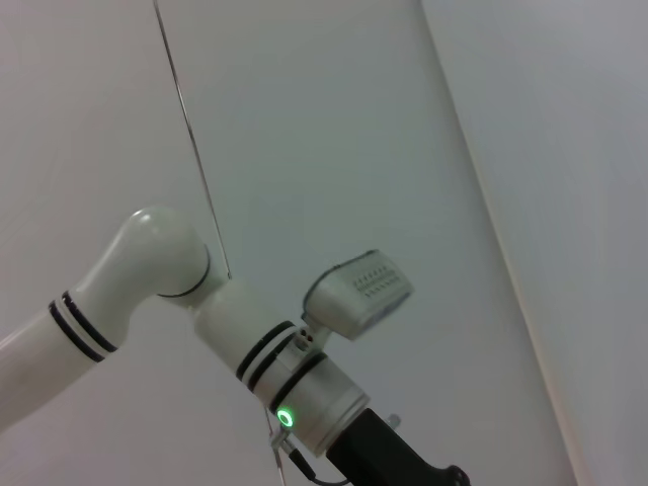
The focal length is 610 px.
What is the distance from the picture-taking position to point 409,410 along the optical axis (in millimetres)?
883

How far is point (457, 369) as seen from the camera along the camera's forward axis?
2.980 ft

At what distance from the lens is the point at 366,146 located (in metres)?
0.909

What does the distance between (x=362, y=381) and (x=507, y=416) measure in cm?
22.6

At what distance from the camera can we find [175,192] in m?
0.848

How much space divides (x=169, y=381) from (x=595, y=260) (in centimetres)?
57.5

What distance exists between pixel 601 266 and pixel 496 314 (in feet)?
0.632

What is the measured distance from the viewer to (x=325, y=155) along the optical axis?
0.897 m

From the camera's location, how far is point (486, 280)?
0.934m

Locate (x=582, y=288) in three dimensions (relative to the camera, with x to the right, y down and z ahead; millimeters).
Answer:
(334, 58, 819)

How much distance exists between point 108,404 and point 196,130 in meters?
0.384

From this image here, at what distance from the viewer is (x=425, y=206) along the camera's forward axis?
36.36 inches

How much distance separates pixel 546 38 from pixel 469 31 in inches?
5.57

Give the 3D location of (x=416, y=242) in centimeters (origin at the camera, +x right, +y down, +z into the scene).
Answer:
(12.8, -0.3, 91.6)

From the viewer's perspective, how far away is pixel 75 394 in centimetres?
78.8

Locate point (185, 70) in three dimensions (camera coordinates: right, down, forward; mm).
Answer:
(-202, -242, 858)

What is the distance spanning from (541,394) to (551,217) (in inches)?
10.96

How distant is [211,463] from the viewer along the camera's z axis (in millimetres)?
813
